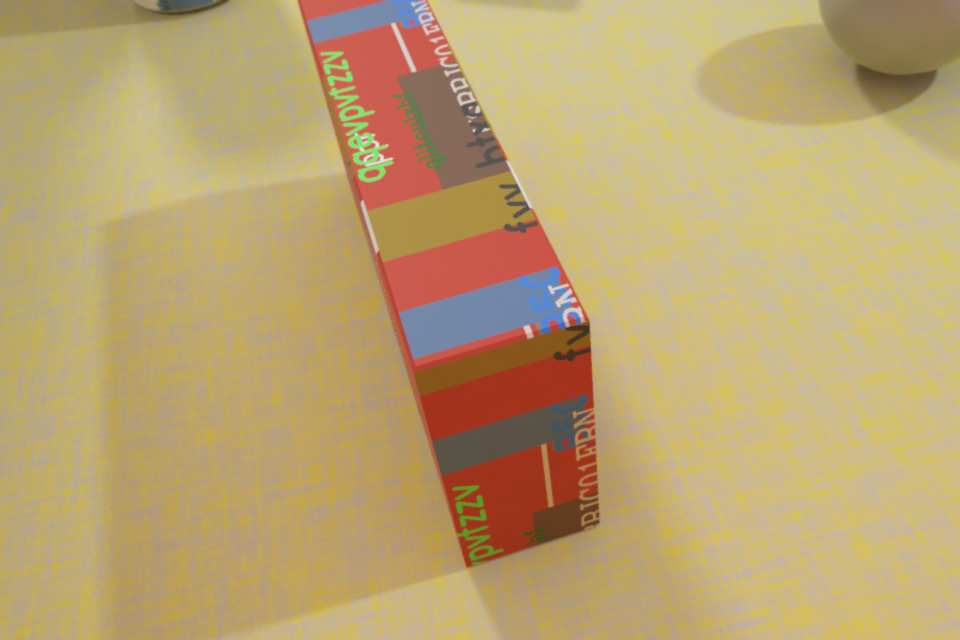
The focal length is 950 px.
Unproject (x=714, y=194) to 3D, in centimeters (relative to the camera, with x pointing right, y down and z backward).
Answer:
(8.3, -4.5, -33.6)

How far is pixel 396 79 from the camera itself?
25.9cm

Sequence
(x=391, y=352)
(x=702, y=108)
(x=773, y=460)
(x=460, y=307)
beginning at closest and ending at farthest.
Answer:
(x=460, y=307) → (x=773, y=460) → (x=391, y=352) → (x=702, y=108)

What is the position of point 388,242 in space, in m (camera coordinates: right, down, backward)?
(-0.021, -0.018, -0.215)

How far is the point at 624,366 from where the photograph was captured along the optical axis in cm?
28.9

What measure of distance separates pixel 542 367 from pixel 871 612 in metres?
0.106

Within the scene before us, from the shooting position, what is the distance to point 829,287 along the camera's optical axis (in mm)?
301

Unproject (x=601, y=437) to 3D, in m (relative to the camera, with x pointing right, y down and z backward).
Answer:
(0.035, 0.034, -0.273)

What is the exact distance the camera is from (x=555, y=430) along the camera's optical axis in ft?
0.711

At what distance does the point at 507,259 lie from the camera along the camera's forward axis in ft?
0.677

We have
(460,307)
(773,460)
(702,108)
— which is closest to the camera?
(460,307)

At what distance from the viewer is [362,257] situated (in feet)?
1.102

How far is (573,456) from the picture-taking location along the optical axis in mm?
226

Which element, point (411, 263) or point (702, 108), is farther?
point (702, 108)

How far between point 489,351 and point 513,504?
0.059 meters

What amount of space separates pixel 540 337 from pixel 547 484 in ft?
0.178

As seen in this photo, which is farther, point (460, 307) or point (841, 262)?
point (841, 262)

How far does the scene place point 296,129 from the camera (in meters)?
0.393

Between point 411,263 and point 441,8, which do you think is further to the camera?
point 441,8

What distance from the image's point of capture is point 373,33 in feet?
0.906

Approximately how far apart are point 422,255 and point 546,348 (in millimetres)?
37

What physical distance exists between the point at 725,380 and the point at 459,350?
119mm

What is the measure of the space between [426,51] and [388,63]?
0.037 ft
